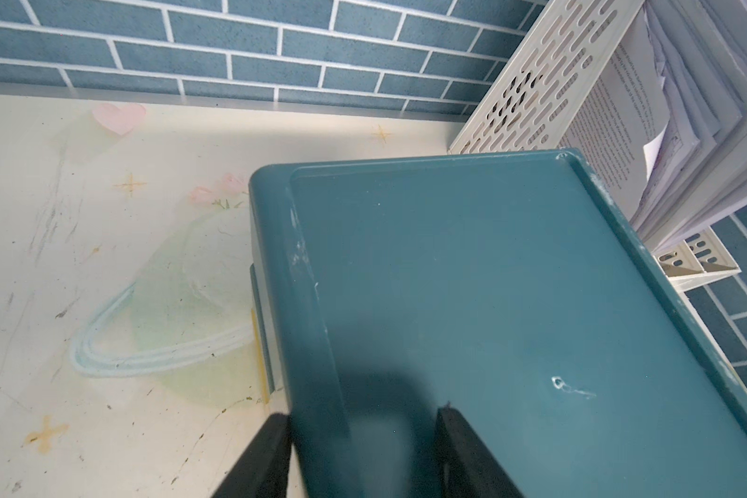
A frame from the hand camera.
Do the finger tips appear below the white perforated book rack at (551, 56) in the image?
Yes.

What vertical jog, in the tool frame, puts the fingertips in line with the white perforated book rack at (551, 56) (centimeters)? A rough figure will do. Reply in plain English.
The TCP, moving up or down in the tool frame to center on the white perforated book rack at (551, 56), needs to go 9 cm up.

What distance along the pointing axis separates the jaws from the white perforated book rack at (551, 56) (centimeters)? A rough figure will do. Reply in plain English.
For the fingertips to be even with the white perforated book rack at (551, 56), the arm must advance 31 cm.

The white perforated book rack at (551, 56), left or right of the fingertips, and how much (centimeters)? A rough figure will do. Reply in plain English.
The lateral shift required before the jaws line up with the white perforated book rack at (551, 56) is 20 cm to the right.

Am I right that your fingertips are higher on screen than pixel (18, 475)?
Yes.

